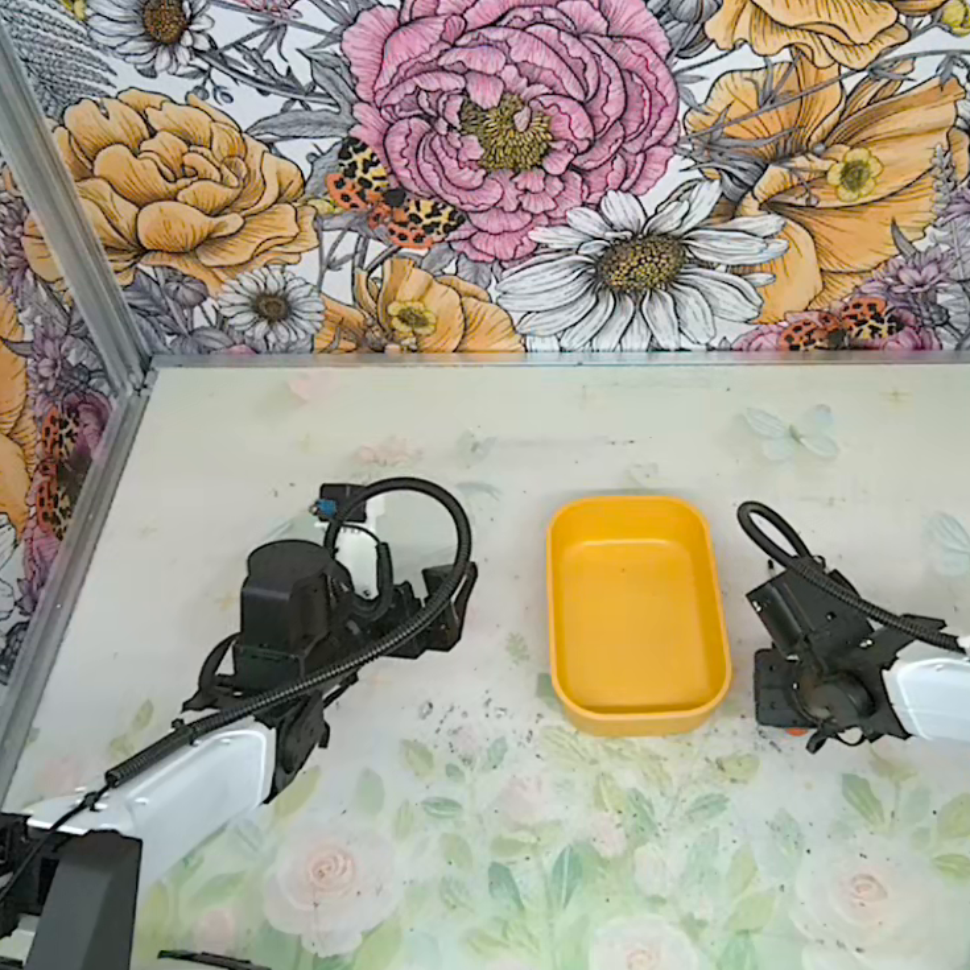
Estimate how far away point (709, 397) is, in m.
1.228
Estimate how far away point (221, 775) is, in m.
0.591
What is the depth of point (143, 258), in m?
1.159
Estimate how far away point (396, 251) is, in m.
1.158
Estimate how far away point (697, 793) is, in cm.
89.6
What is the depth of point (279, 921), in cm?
82.6
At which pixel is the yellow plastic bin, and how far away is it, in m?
(638, 632), 0.996 m
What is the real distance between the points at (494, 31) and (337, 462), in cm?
49.1
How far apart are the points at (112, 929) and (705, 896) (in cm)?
52.7
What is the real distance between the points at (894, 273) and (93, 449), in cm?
97.7
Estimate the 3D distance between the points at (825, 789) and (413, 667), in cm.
39.9
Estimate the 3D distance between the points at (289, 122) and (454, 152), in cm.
17.0
